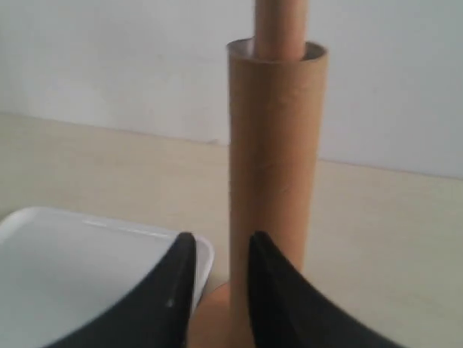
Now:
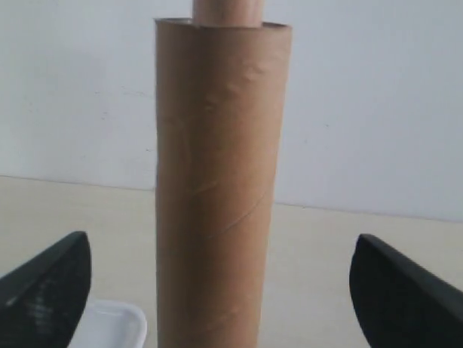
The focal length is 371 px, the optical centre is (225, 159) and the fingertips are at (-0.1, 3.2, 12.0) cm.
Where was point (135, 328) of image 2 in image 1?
[204, 255]
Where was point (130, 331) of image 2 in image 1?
[201, 258]
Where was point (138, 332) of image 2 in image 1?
[207, 258]
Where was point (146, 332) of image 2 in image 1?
[213, 259]
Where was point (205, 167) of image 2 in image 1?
[263, 151]
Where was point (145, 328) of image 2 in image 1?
[212, 257]
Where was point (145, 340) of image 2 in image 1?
[212, 264]
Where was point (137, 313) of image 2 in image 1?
[206, 244]
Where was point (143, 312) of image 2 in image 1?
[211, 244]
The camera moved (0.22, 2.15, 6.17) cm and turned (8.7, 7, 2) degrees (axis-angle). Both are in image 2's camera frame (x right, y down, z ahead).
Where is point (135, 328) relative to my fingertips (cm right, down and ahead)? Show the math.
Same point in image 1: (204, 255)
Lens distortion: small, but there's too little parallax to triangulate reliably
Depth ≈ 32.3 cm
Right of the camera = (x − centre x) × depth / focal length = (135 − 225) × 32.3 / 371 = -7.8 cm
Down from the camera = (y − centre y) × depth / focal length = (328 − 159) × 32.3 / 371 = 14.7 cm
From the fingertips = (right, down, depth) − fingertips = (-7.8, 14.7, 32.3) − (-0.1, 3.2, 12.0) = (-7.7, 11.5, 20.3) cm
Between the fingers? no
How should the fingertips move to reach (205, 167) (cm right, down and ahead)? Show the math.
Same point in image 1: (263, 151)
Lens distortion: small
With the camera's turn undone = (263, 151) rotated by (-8.7, -7, -2) degrees = (218, 207)
Parallax in y = 207 − 167 = 40 px
Pixels from centre = 207 − 159 = 48 px
Depth = (focal length × move down − pixels from centre × move ahead) / parallax = (371 × 2.15 − 48 × 6.17) / 40 = (797.65 − 296.16) / 40 = 501.49 / 40 = 12.5 cm
Right of the camera = (x − centre x) × depth / focal length = (205 − 225) × 12.5 / 371 = -0.7 cm
Down from the camera = (y − centre y) × depth / focal length = (167 − 159) × 12.5 / 371 = 0.3 cm
From the fingertips = (right, down, depth) − fingertips = (-0.7, 0.3, 12.5) − (-0.1, 3.2, 12.0) = (-0.6, -2.9, 0.5) cm
Between the fingers? no
